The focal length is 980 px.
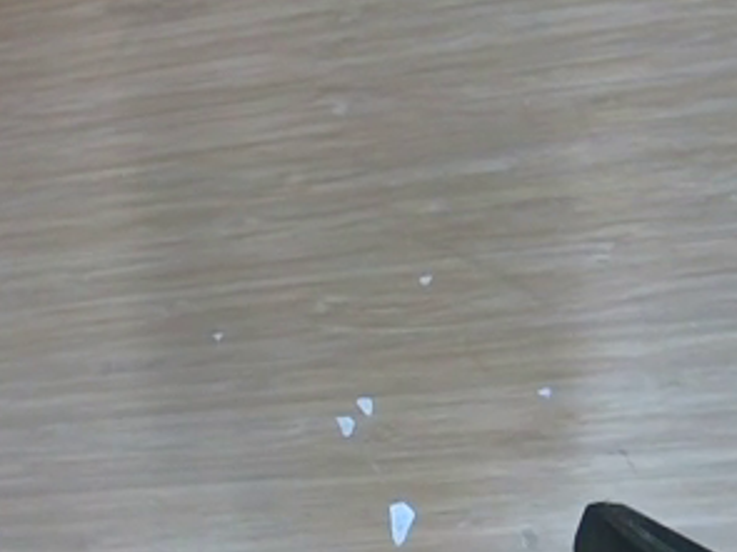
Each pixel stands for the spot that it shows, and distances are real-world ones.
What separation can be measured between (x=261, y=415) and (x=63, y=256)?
101mm

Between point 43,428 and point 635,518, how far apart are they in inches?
11.77

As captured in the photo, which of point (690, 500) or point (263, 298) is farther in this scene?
point (263, 298)

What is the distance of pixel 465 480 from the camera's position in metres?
0.36

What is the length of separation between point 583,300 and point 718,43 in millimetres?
100

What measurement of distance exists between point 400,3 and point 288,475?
0.18m

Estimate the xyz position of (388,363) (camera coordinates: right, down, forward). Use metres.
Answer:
(0.007, 0.033, 0.365)

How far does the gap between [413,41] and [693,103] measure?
0.10 meters

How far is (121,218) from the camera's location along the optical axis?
383 millimetres

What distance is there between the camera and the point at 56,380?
381 mm

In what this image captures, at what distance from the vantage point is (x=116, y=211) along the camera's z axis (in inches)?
15.09

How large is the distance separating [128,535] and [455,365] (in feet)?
0.47

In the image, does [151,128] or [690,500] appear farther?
[151,128]

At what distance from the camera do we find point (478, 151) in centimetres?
36.7

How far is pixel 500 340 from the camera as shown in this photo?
0.36 m

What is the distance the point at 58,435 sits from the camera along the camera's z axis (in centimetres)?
37.9

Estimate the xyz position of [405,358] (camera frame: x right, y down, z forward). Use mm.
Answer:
(14, 31, 364)

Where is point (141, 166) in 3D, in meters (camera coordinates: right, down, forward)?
(-0.088, -0.042, 0.383)

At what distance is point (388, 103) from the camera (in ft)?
1.22

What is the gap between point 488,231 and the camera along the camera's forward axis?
0.36 meters
